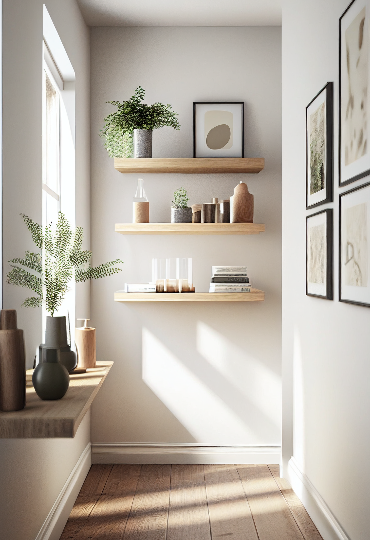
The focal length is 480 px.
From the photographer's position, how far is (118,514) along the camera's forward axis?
2421 millimetres

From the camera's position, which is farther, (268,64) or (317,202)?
(268,64)

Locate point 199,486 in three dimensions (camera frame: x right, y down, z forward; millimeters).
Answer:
(82, 1248, 2769)

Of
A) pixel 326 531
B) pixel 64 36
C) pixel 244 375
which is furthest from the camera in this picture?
pixel 244 375

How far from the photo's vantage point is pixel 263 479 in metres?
2.87

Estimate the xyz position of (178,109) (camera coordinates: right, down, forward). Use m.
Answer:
(-0.04, -1.05, 3.20)

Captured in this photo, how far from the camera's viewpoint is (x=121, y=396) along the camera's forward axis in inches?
125

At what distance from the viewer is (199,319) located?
10.4 ft

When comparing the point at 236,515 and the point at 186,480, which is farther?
the point at 186,480

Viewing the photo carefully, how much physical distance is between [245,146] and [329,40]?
1187mm

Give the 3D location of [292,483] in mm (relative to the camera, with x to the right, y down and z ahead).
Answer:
(601, 1190, 2677)

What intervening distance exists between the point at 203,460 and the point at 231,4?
9.31ft

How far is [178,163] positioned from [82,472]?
193 cm

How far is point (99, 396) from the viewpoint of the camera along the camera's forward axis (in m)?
3.18

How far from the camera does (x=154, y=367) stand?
3179mm

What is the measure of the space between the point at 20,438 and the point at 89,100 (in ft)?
7.56

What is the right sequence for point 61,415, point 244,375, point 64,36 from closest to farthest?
1. point 61,415
2. point 64,36
3. point 244,375

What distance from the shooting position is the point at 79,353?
2181mm

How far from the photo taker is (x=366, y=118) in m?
1.62

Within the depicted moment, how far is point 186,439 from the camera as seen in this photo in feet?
10.4

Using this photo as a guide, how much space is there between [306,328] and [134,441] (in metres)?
1.46

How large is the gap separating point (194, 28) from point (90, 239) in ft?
5.08

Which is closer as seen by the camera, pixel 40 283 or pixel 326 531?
pixel 40 283
